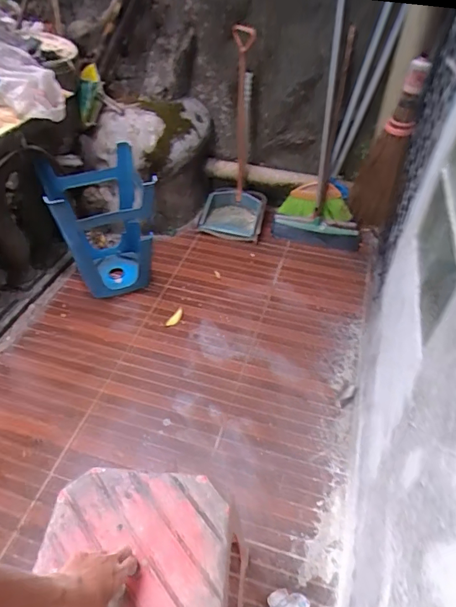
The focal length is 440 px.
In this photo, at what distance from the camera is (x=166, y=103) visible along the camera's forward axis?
5.471 ft

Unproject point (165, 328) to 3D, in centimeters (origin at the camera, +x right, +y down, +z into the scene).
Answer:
(-21.9, 8.8, 153.5)

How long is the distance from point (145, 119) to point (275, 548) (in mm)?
1478

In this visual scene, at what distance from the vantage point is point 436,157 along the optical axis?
1.005 meters

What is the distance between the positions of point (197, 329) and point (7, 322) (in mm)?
668

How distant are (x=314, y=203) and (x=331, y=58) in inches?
21.04

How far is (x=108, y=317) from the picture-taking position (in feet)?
5.171

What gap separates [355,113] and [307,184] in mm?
317

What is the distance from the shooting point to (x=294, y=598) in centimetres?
96.5

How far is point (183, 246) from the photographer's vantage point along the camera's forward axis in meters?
1.815

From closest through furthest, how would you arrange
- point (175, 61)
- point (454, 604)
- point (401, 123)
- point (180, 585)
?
point (454, 604) < point (180, 585) < point (401, 123) < point (175, 61)

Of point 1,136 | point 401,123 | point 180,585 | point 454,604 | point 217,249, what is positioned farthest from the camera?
point 217,249

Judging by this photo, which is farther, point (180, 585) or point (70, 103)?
point (70, 103)

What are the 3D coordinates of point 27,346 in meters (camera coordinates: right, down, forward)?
(-0.683, 0.146, 1.488)

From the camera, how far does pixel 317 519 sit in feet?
3.608

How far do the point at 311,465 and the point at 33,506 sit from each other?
0.733 m

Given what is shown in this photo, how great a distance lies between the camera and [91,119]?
66.74 inches

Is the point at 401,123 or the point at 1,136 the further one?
the point at 401,123

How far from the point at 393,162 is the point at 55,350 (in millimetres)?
1285

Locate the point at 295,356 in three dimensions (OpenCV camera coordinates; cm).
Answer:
(22.2, 17.4, 144.0)

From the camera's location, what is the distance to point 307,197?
1.812 metres

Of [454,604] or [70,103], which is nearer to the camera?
[454,604]

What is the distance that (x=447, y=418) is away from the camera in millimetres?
614
